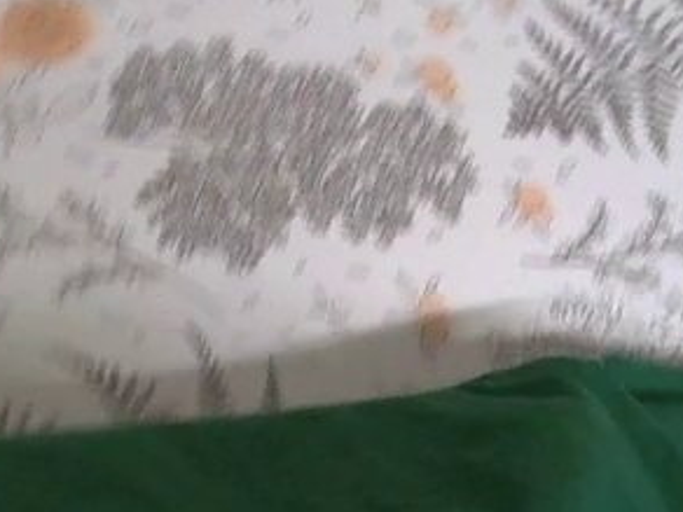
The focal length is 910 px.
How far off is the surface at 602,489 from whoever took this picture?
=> About 271 mm
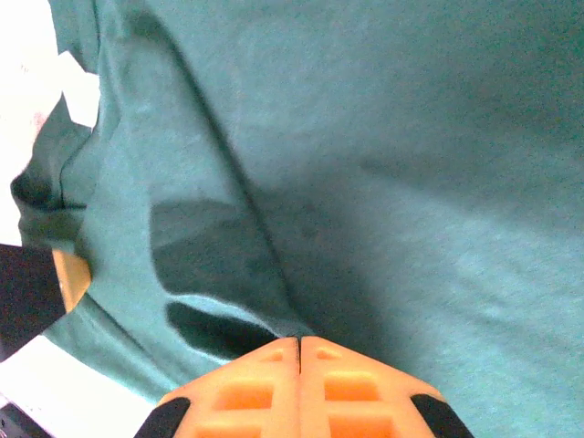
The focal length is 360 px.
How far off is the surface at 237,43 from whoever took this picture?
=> About 143 mm
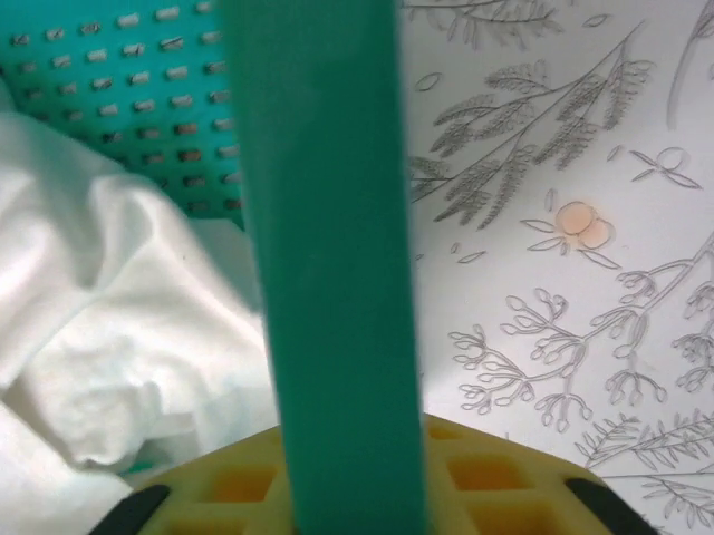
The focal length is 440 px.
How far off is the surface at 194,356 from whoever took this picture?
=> About 160 mm
